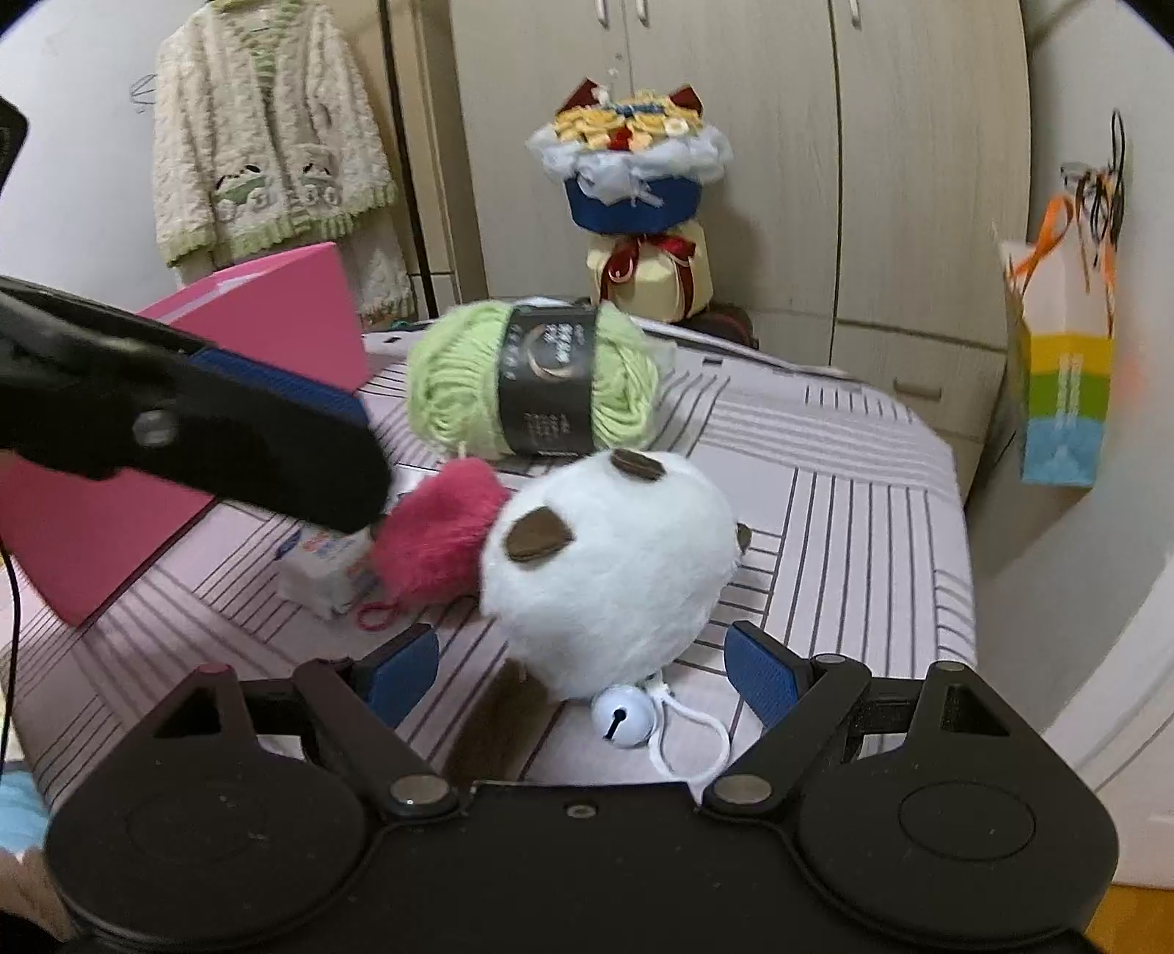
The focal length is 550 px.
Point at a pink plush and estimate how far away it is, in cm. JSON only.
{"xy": [425, 555], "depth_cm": 18.1}
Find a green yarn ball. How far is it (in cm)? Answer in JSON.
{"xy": [454, 359], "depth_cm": 24.1}
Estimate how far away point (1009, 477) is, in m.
0.737
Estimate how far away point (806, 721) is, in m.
0.072
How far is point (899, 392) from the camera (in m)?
0.892
